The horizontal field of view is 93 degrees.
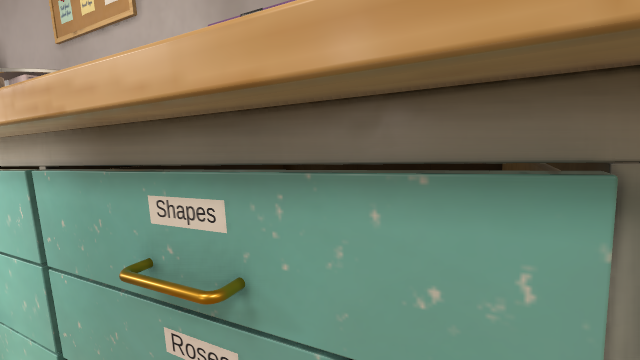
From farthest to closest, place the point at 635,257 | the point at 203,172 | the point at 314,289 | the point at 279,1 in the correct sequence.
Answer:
the point at 279,1, the point at 203,172, the point at 314,289, the point at 635,257

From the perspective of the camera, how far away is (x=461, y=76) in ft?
0.498

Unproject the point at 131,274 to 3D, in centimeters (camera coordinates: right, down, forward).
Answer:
(-16.9, 8.5, 27.3)

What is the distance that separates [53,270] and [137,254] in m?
0.206

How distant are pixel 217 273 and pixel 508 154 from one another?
238 mm

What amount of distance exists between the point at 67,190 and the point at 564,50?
1.556ft

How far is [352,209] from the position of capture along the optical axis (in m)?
0.201

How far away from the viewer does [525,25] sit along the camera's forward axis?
0.099 metres

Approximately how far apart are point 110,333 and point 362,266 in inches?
13.80

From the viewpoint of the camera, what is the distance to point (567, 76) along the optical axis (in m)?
0.154

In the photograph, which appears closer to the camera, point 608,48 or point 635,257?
point 608,48

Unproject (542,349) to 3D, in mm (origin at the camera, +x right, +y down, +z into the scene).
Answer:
(118, 90, 161)

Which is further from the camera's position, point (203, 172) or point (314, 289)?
point (203, 172)

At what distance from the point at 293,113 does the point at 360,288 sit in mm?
134

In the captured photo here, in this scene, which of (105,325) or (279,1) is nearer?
(105,325)

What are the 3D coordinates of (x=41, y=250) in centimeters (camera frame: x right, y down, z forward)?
(-39.5, 10.0, 43.3)

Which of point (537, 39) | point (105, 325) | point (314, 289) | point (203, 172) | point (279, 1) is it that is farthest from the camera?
point (279, 1)

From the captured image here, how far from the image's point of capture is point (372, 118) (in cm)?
20.2

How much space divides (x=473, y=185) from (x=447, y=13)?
9.3 cm

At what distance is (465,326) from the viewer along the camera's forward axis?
0.584ft

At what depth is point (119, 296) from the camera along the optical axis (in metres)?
0.348

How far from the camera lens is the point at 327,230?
21.1cm

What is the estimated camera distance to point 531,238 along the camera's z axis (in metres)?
0.157
